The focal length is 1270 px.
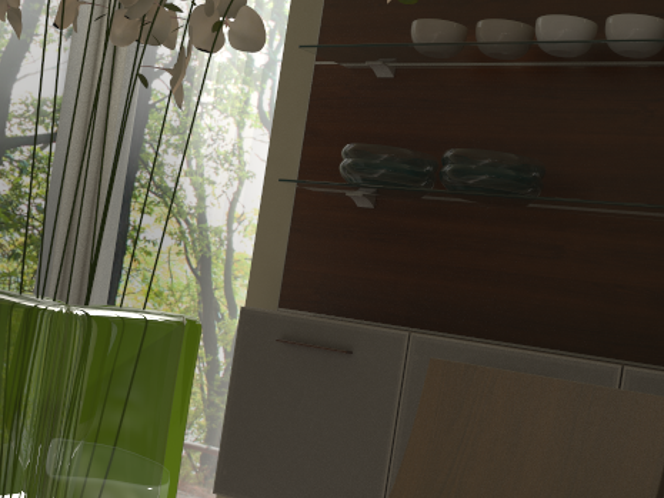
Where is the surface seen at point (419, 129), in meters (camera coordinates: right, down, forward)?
(0.26, -0.36, 3.88)

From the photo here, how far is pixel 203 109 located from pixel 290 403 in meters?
1.48

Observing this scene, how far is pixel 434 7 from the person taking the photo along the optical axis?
390 centimetres

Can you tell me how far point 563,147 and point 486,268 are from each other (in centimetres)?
41

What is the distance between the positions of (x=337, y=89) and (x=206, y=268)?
34.8 inches

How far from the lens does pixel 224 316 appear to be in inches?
176

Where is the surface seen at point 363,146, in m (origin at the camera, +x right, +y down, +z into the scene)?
(0.09, -0.29, 3.61)

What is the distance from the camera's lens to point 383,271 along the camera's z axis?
3887 mm

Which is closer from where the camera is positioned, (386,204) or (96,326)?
(96,326)

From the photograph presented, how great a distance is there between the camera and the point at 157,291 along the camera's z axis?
4.69 metres

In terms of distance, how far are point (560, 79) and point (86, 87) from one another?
6.83 feet

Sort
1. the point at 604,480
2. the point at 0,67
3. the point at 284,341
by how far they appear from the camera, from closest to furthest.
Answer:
the point at 604,480 < the point at 284,341 < the point at 0,67

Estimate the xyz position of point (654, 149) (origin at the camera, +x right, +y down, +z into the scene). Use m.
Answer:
(0.86, -0.26, 3.40)

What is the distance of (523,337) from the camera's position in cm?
356

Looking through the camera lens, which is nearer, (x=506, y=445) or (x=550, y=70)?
(x=506, y=445)

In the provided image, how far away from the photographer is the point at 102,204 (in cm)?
491

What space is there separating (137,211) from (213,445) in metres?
0.97

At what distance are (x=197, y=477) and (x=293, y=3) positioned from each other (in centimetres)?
168

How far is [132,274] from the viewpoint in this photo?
4.79 m

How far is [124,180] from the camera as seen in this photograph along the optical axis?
4878 millimetres

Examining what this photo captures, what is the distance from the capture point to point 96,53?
4964 mm

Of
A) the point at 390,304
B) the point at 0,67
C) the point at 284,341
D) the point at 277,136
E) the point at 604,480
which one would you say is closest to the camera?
the point at 604,480

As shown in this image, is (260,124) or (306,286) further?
(260,124)
